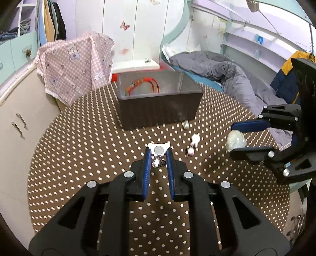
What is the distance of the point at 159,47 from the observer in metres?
1.449

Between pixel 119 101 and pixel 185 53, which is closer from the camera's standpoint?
pixel 119 101

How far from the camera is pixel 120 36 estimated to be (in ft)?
3.840

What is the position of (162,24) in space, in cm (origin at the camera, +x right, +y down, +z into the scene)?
(5.7, -126.6, 121.1)

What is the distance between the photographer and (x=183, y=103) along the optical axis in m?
0.199

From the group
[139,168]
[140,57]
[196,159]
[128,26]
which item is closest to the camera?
[139,168]

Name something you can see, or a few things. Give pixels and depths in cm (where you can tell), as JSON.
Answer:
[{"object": "white bear-shaped charm", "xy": [159, 149], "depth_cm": 12.5}, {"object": "red cord bracelet", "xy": [146, 84]}, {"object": "dark grey box", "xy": [159, 102], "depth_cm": 18.4}, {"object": "pink-and-white charm", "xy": [193, 143], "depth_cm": 19.0}, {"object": "pink checked cloth", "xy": [77, 65], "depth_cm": 65.0}, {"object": "grey duvet", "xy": [223, 72], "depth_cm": 97.5}]

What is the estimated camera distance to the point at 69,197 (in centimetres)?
10.8

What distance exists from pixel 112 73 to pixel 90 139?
4.024 ft

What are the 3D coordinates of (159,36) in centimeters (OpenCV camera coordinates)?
(0.8, -113.1, 132.9)

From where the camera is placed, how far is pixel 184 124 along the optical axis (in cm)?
21.9

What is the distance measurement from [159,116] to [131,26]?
151.5 centimetres

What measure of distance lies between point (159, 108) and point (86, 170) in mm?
149

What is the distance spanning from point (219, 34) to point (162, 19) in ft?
3.305

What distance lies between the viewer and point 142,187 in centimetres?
6.9

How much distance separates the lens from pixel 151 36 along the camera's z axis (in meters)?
1.302

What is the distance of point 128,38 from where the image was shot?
1228 millimetres

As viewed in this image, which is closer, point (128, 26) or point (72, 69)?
point (72, 69)
